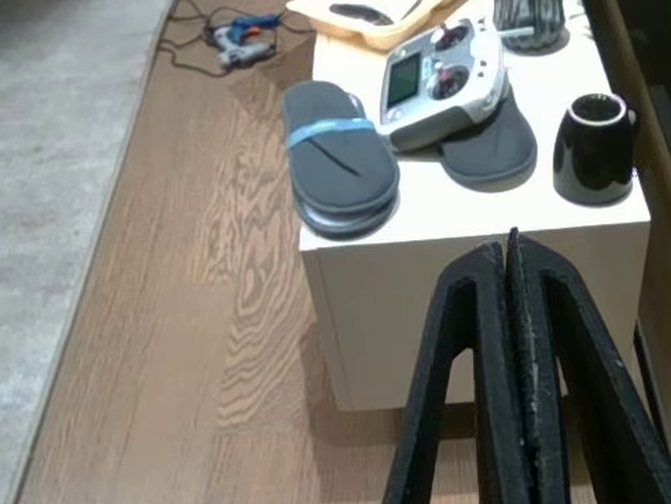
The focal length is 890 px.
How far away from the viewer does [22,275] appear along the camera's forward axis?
1.582 m

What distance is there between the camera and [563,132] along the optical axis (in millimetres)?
924

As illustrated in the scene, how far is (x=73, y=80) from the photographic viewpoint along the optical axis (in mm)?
2010

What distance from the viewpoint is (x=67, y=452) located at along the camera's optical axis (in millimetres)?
1300

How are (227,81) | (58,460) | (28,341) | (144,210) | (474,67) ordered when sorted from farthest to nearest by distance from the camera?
1. (227,81)
2. (144,210)
3. (28,341)
4. (58,460)
5. (474,67)

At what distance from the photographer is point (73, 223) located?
1.662 meters

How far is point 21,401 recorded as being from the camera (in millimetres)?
1377

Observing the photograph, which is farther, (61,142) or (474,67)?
(61,142)

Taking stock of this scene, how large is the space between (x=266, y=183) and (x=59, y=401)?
0.554 meters

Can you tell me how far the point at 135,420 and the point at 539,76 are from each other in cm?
75.7

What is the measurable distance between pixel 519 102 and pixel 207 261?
681mm

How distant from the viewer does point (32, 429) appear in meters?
1.338

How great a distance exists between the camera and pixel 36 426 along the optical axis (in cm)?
133.8

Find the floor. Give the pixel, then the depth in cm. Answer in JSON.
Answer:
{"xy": [187, 467], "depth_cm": 125.3}

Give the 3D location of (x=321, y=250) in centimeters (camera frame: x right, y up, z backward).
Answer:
(-1.6, 0.3, -94.9)

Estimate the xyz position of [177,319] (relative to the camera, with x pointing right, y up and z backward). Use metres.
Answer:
(-0.256, -0.107, -1.460)

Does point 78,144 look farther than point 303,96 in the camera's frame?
Yes

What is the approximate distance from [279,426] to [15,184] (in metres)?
0.817
